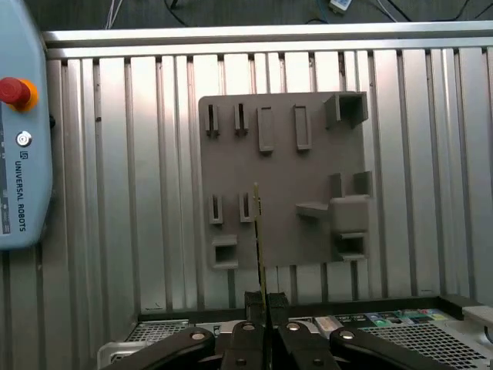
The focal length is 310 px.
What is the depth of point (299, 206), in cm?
37.1
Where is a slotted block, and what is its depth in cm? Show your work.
Location: (266, 127)
Edge pixels: (264, 107), (266, 152)
Span in the image = √((266 - 264)² + (152 - 107)²) = 45 px
True span ≈ 5.7 cm
Distance from the camera = focal length × true span / span in the image = 310 × 5.7 / 45 = 39.3 cm
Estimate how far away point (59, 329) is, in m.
0.373
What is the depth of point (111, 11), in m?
1.230
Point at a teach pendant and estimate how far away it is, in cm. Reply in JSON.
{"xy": [19, 177], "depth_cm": 34.0}
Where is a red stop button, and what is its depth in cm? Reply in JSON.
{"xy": [11, 92], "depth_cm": 32.2}
